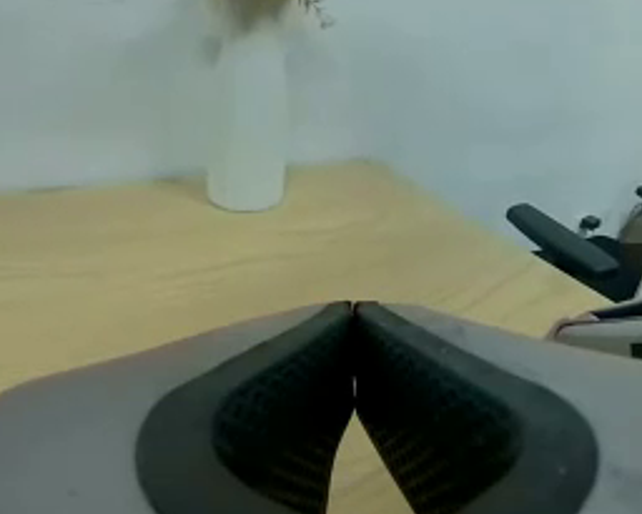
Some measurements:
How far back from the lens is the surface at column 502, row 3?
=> 62.1 centimetres
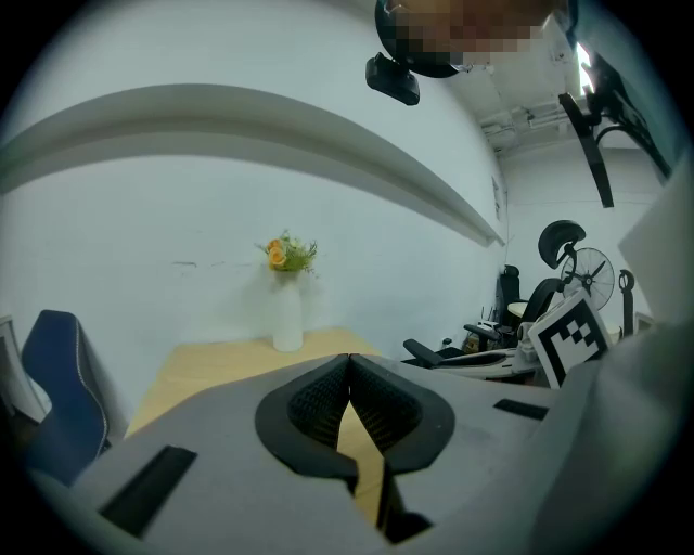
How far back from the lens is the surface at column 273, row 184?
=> 53.3 centimetres
